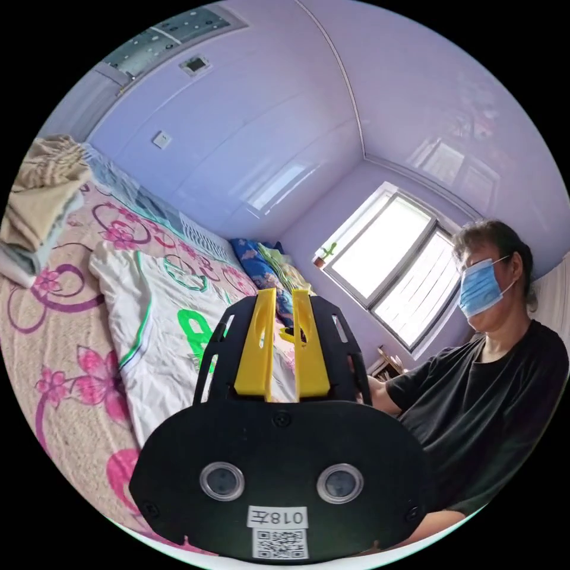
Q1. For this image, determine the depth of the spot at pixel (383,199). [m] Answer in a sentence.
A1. The spot at pixel (383,199) appears at a camera distance of 1.92 metres.

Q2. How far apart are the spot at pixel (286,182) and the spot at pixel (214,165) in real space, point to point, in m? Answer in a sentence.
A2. Measured point to point, the spot at pixel (286,182) and the spot at pixel (214,165) are 0.89 metres apart.

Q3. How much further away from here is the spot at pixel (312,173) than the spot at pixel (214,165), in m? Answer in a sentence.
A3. The spot at pixel (312,173) is farther from the camera than the spot at pixel (214,165) by 0.66 metres.

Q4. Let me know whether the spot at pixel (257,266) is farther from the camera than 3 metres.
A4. No

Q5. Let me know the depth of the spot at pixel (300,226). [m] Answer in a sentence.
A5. From where the picture was taken, the spot at pixel (300,226) is about 2.30 metres away.

